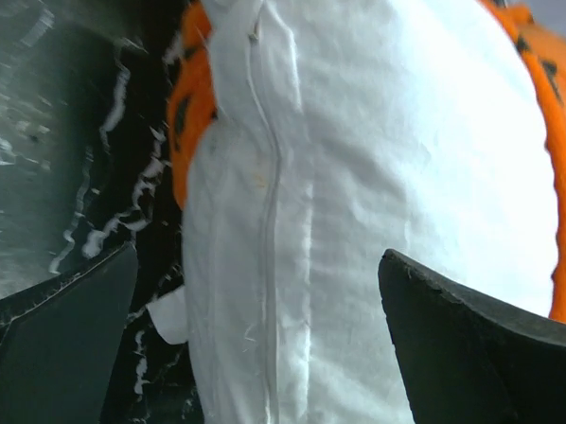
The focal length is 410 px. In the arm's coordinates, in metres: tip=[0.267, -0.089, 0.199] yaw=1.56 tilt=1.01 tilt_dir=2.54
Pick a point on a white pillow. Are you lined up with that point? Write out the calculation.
White pillow: at (372, 151)
Going straight down, the gripper lands at: (81, 206)
Error right in the picture ≈ 0.066 m
Error up in the picture ≈ 0.037 m
Picture right, in the arm's axes = (cos(yaw), sin(yaw)) = (cos(1.56), sin(1.56)) = (0.011, 1.000)
Picture up, in the arm's axes = (-sin(yaw), cos(yaw)) = (-1.000, 0.011)
Move = error right · picture right + error up · picture up = 0.066 · (0.011, 1.000) + 0.037 · (-1.000, 0.011) = (-0.036, 0.066) m
Goal = tip + move = (0.267, -0.089) + (-0.036, 0.066) = (0.231, -0.023) m
Length of the move = √((-0.036)² + 0.066²) = 0.075 m
Lined up (within 0.02 m)? 0.075 ≥ 0.02, so no
